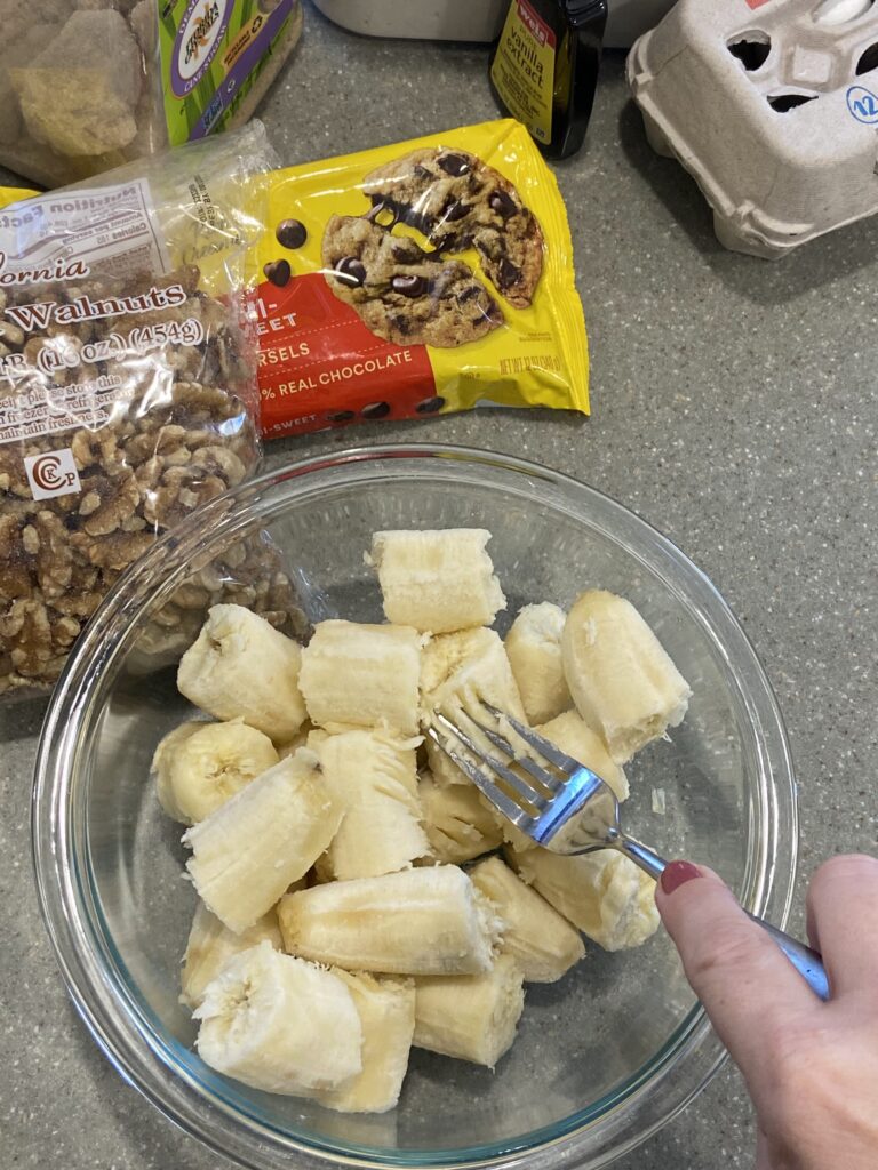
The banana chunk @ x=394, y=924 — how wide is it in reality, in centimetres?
I'd estimate 3.4 centimetres.
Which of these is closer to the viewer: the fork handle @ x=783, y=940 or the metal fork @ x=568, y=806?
Closer: the fork handle
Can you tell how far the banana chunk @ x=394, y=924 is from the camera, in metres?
About 0.517 metres.
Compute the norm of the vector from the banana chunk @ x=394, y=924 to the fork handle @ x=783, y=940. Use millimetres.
Estimated: 132 millimetres.
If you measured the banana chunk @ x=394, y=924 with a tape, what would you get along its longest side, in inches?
Roughly 2.9 inches.
